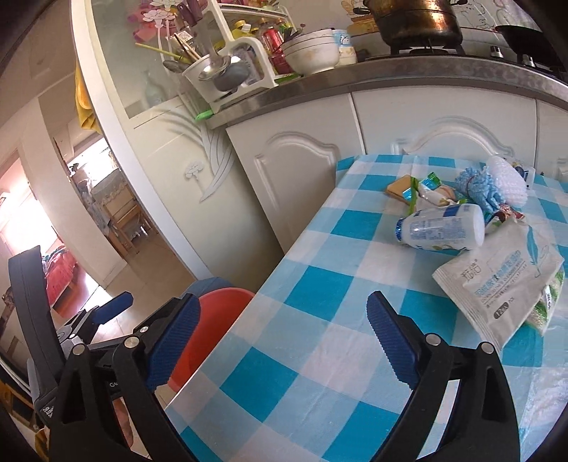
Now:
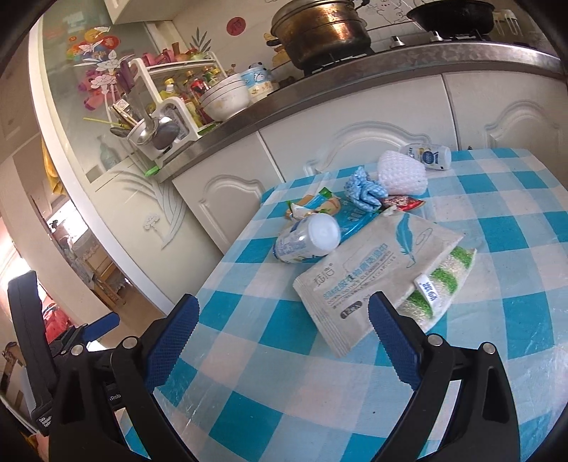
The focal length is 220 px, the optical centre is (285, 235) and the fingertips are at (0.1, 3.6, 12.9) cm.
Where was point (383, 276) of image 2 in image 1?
[519, 281]
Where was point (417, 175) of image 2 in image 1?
[522, 189]
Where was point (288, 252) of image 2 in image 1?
[432, 238]
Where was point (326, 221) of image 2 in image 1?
[481, 216]
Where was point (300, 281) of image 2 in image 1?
[443, 273]
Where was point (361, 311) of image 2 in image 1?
[509, 313]
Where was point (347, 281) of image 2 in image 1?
[493, 281]
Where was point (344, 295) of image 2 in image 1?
[494, 295]
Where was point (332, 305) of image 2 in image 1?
[485, 304]
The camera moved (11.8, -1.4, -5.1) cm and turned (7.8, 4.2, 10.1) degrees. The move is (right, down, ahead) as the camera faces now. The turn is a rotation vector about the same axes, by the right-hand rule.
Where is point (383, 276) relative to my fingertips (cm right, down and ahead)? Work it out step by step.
Match in image 1: (519, 281)
Lens distortion: too large to triangulate
Depth ≈ 16.0 cm
Right of the camera ≈ 7.8 cm
Down from the camera ≈ 3.2 cm
From the fingertips = (right, down, depth) - fingertips = (7.8, 3.2, 16.0) - (0.1, 3.6, 12.9) = (7.7, -0.4, 3.1) cm
Is that point where the fingertips would close? no
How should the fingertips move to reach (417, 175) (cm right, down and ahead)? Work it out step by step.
Match in image 1: (522, 189)
Lens distortion: too large to triangulate
Depth ≈ 23.2 cm
Right of the camera ≈ 16.6 cm
Down from the camera ≈ -7.6 cm
From the fingertips = (right, down, depth) - fingertips = (16.6, -7.6, 23.2) - (0.1, 3.6, 12.9) = (16.5, -11.2, 10.3) cm
Is that point where the fingertips would close? no
